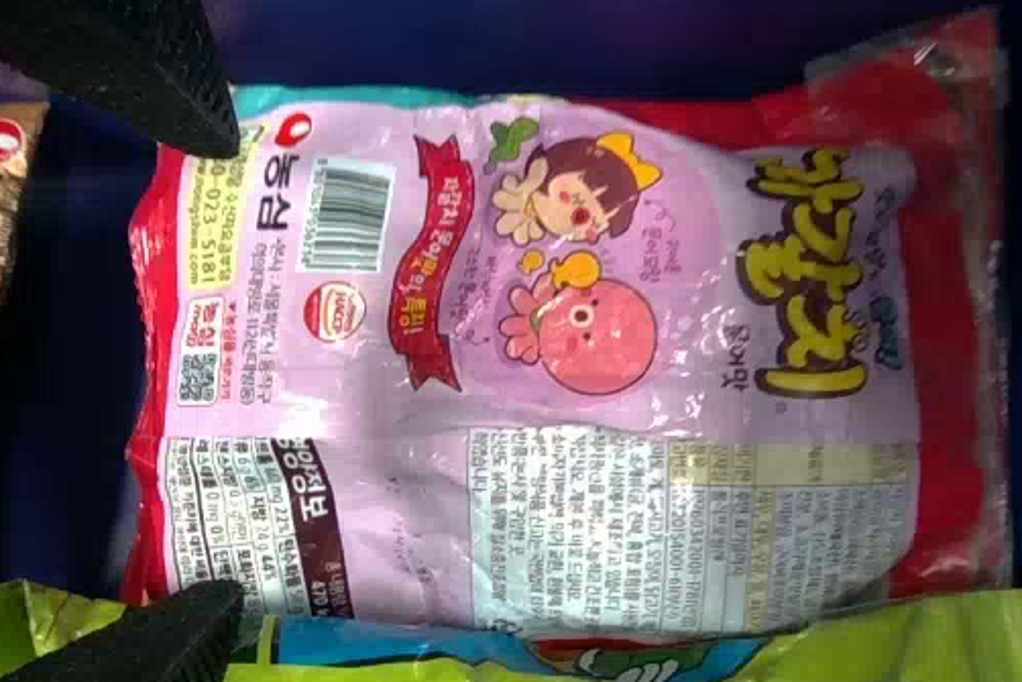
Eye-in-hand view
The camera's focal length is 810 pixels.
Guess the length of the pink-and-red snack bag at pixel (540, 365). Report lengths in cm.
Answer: Roughly 21.1 centimetres.
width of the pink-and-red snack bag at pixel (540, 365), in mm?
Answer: Roughly 130 millimetres.
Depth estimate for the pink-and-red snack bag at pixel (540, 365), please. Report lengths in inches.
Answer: Roughly 7.3 inches.
